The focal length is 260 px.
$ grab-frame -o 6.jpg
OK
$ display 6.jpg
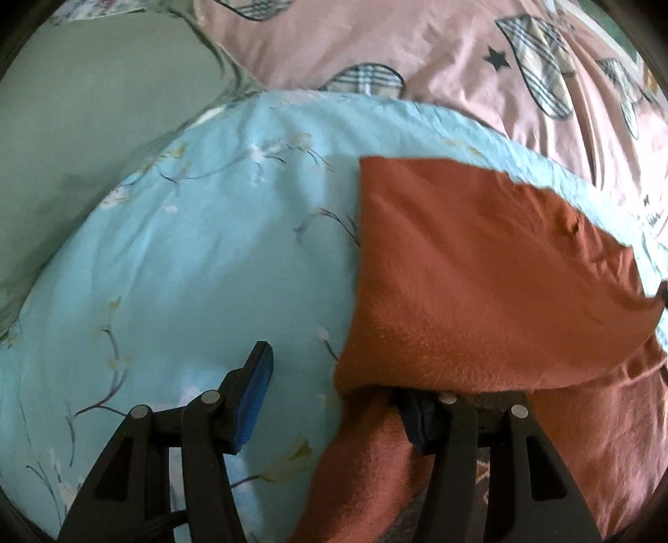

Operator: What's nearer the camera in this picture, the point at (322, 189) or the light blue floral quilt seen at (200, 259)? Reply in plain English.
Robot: That's the light blue floral quilt seen at (200, 259).
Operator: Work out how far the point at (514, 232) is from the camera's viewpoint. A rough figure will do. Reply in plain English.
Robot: I'd estimate 18 centimetres.
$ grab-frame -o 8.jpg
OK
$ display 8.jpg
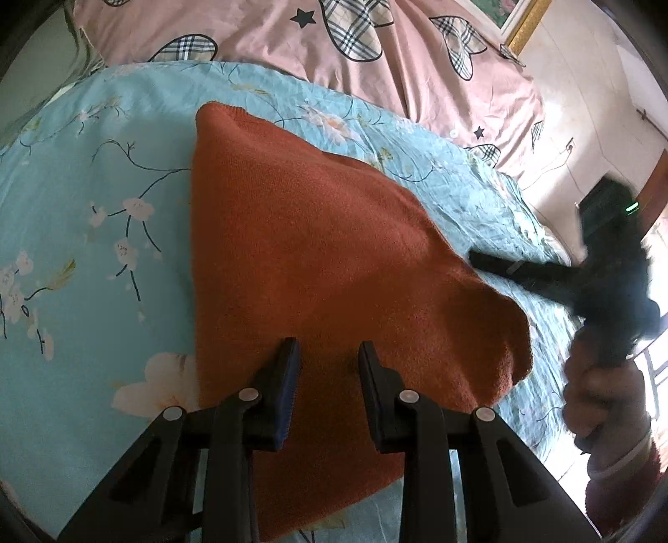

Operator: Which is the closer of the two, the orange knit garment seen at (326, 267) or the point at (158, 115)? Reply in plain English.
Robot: The nearer one is the orange knit garment seen at (326, 267).
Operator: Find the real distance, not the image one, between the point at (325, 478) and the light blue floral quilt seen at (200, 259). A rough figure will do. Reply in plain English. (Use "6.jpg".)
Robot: Close to 15 centimetres.
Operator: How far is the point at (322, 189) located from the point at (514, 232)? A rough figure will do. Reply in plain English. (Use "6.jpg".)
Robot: My estimate is 17 centimetres.
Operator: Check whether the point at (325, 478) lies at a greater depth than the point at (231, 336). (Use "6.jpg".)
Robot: No.
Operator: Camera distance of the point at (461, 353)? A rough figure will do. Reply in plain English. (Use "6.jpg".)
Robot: 9 centimetres from the camera.
